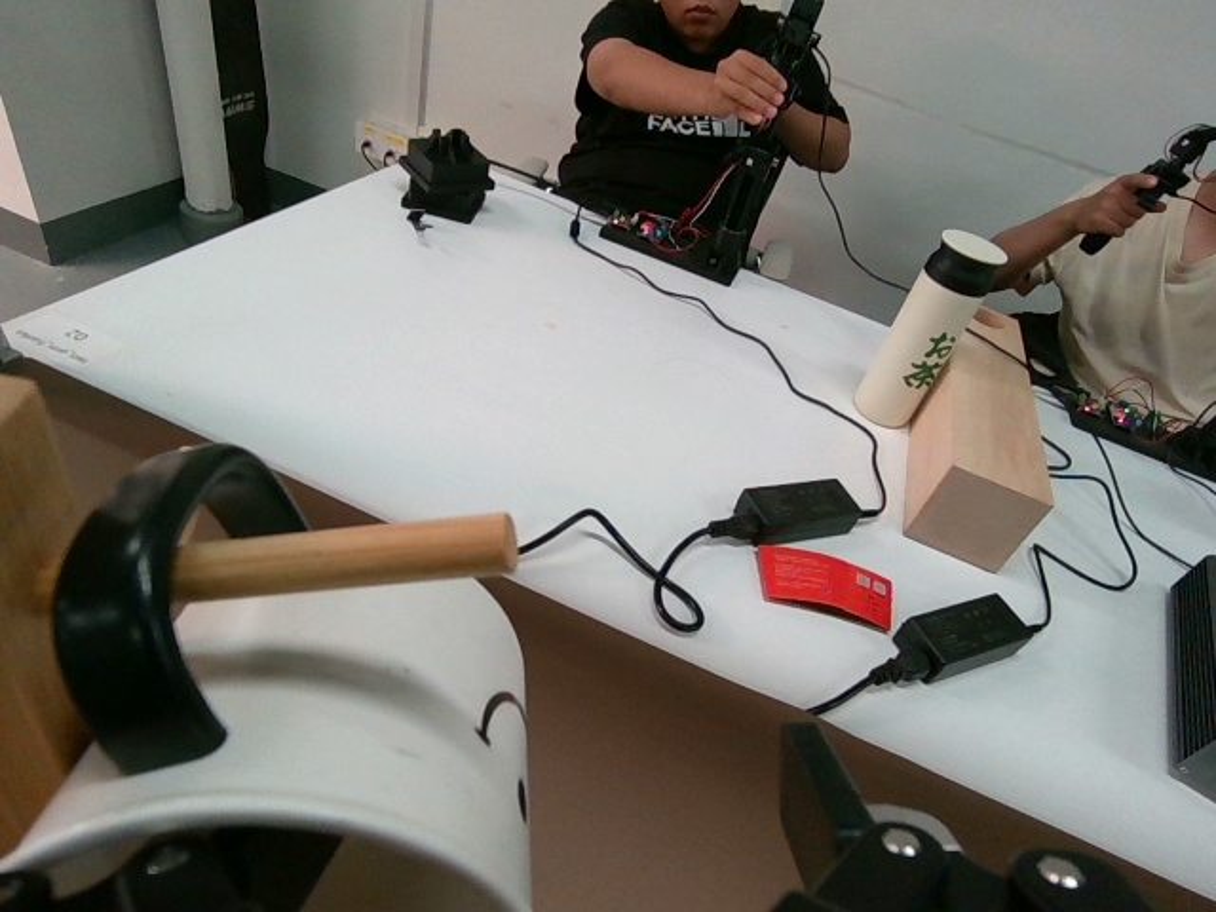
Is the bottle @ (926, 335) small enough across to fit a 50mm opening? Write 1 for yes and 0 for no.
0
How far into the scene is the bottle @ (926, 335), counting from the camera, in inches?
I'd estimate 30.2in.
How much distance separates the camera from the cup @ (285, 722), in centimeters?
The cup @ (285, 722) sits about 12.0cm away.
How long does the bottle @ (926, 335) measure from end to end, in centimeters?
close to 21.9cm
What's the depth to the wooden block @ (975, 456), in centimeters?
65.6cm or so.
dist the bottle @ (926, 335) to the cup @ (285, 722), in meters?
I get 0.772m.
